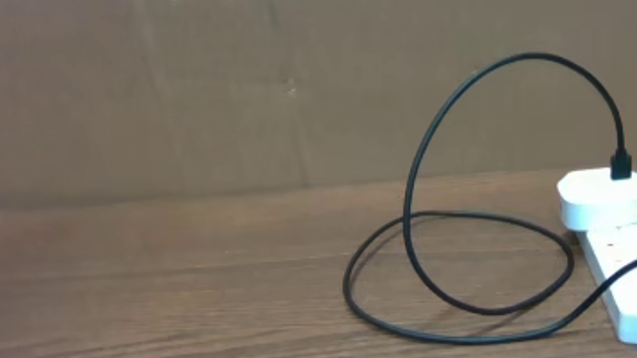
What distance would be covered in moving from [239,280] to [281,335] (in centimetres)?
9.6

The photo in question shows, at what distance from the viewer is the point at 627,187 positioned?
41.1 cm

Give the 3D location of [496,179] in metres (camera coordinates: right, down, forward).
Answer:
(0.189, 0.000, 0.595)

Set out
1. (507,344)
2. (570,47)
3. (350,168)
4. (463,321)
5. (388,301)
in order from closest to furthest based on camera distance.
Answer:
(507,344), (463,321), (388,301), (570,47), (350,168)

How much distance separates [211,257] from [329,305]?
154 millimetres

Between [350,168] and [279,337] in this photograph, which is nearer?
[279,337]

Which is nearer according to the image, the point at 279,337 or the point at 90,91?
the point at 279,337

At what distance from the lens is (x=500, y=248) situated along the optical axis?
469 mm

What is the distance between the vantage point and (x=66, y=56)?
67.0 centimetres

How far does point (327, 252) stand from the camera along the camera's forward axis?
0.52m

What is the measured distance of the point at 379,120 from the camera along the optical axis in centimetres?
62.0

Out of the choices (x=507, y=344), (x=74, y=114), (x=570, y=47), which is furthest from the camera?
(x=74, y=114)

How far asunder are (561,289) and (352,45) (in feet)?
1.06

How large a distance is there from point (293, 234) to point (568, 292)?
264 millimetres

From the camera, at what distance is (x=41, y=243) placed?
657 mm

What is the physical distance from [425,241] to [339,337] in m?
0.14

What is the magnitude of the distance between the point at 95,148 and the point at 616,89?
58.0 cm

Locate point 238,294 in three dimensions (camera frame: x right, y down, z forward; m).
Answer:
(-0.064, 0.095, 0.482)

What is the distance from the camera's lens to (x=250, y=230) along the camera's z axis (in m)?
0.59

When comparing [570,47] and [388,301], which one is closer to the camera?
[388,301]

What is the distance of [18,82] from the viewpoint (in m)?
0.70

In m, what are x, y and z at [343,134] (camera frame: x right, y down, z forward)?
(0.029, -0.048, 0.635)

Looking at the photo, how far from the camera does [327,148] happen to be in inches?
25.44
